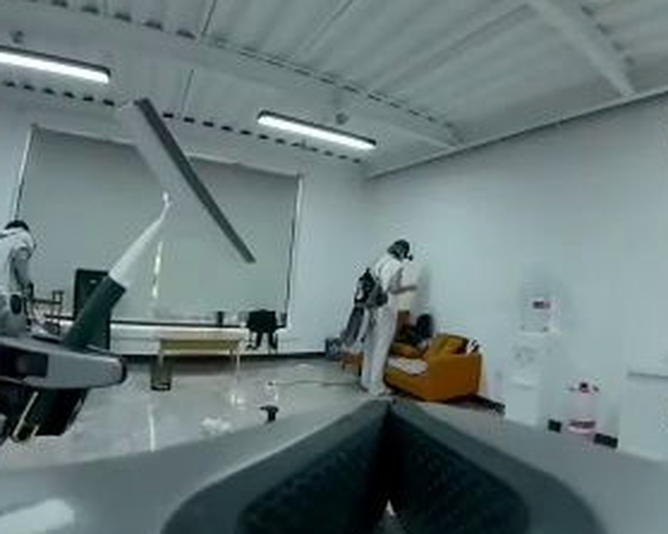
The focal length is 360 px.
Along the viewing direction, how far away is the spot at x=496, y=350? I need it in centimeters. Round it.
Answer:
351 centimeters
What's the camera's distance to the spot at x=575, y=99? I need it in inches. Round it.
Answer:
100 inches
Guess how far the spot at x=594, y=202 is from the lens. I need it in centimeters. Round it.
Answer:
265 centimeters
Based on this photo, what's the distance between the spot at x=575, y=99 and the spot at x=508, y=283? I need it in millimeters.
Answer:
1917 millimeters
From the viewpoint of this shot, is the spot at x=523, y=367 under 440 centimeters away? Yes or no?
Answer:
yes
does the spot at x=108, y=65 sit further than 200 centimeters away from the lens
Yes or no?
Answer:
yes
